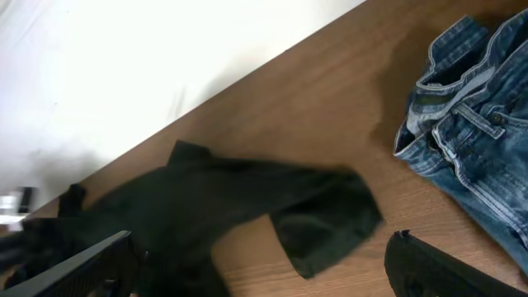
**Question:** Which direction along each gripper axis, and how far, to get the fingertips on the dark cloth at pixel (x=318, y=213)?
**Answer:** Right 88mm, down 202mm and forward 274mm

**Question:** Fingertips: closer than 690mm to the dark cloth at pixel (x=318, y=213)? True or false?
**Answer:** True

